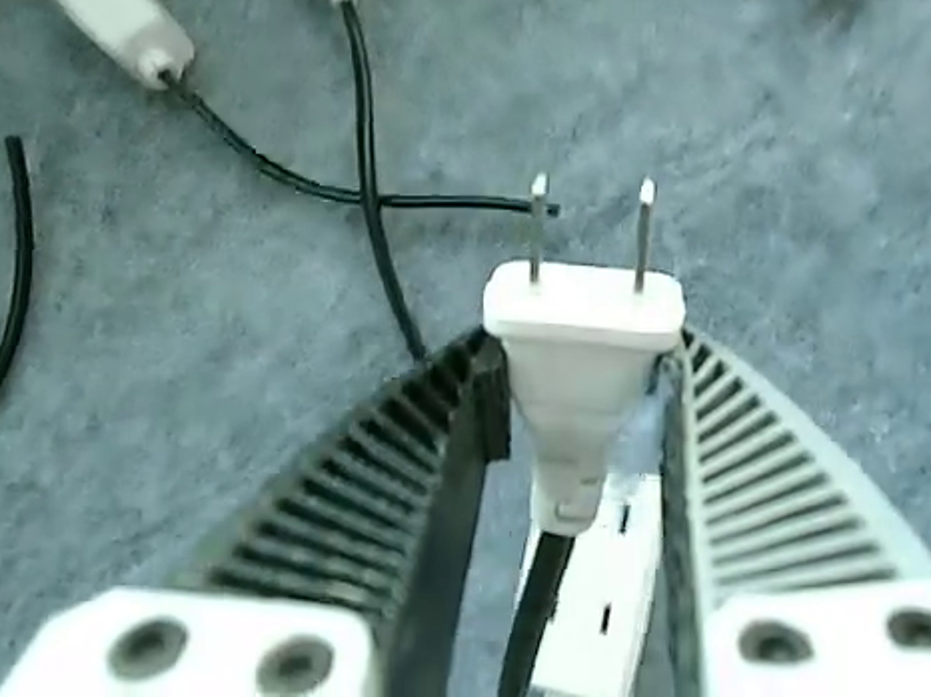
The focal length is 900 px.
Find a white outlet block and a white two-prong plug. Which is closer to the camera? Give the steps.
White outlet block: at (590, 652), depth: about 19.6 cm
White two-prong plug: at (582, 328), depth: about 12.1 cm
Comparison: 12.1 < 19.6
Closer: white two-prong plug
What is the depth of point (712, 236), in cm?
24.2
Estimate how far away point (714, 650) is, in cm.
7.2
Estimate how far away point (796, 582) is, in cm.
8.2
